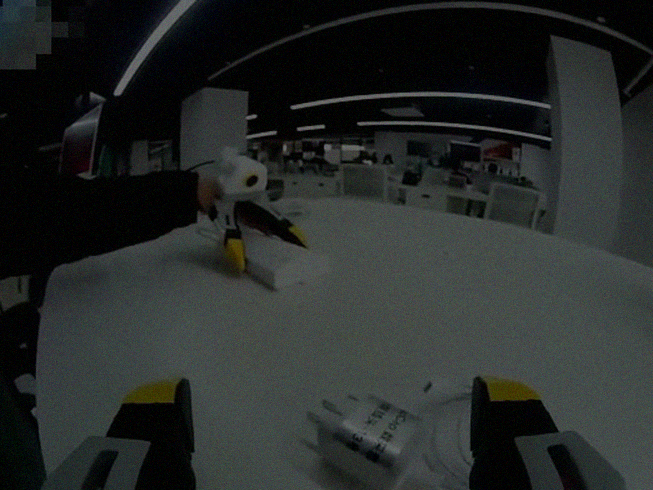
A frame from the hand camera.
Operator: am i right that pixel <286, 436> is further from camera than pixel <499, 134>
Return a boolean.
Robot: false
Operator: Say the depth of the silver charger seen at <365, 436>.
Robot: 0.095 m
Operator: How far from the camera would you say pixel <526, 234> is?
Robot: 0.693 m
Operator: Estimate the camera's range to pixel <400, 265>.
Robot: 0.421 m
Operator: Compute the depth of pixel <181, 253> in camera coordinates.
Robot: 0.470 m
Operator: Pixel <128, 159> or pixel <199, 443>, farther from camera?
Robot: pixel <128, 159>
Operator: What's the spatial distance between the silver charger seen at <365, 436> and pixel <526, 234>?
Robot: 0.866 m
